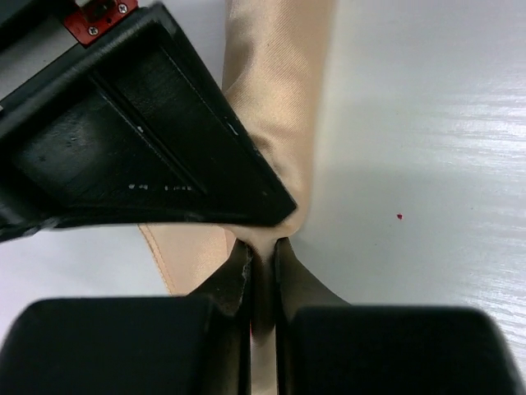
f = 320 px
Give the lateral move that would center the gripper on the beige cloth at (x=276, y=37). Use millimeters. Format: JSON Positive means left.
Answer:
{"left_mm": -6}
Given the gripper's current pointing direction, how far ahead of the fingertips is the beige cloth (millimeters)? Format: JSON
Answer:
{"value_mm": 60}
